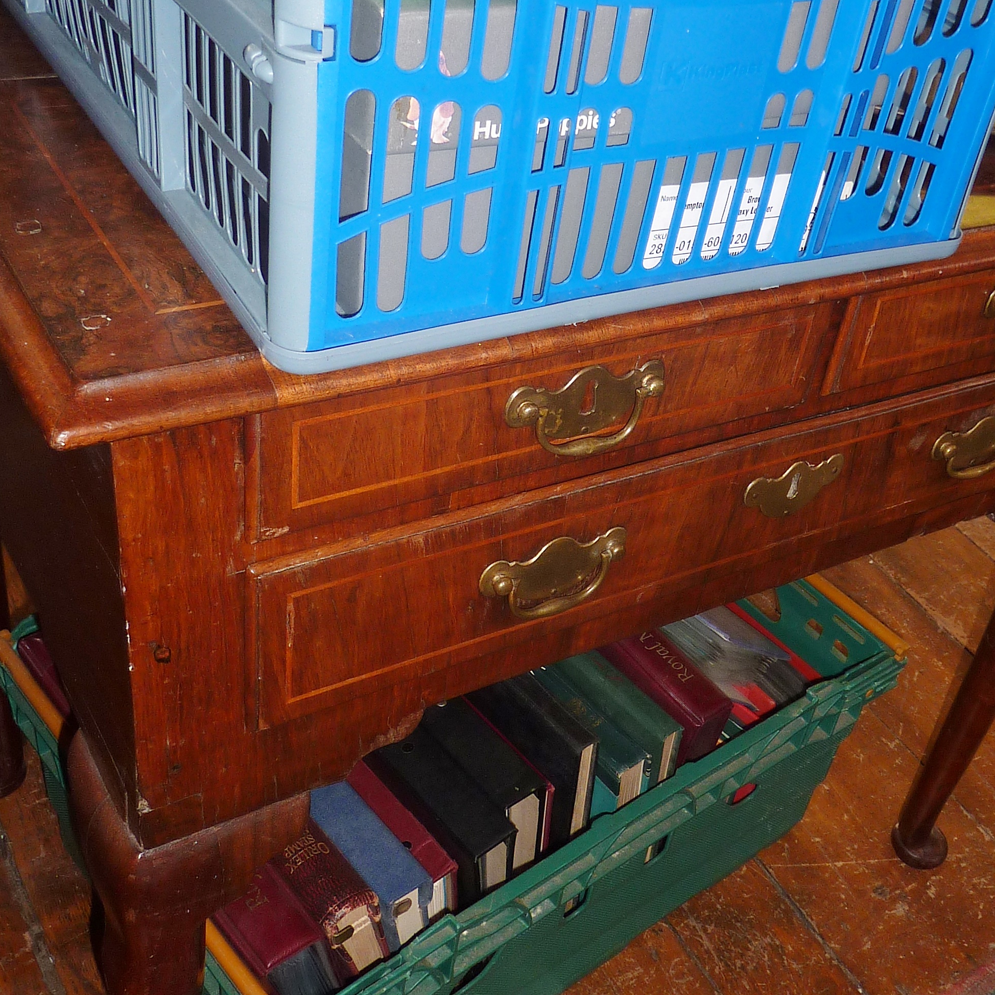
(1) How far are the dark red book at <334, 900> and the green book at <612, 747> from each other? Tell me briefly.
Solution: approx 0.26 m
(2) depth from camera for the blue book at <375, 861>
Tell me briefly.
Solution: I'd estimate 1.30 m.
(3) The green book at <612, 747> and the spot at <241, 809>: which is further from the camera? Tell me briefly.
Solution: The green book at <612, 747> is more distant.
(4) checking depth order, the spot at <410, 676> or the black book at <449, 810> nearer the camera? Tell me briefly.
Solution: The spot at <410, 676> is nearer.
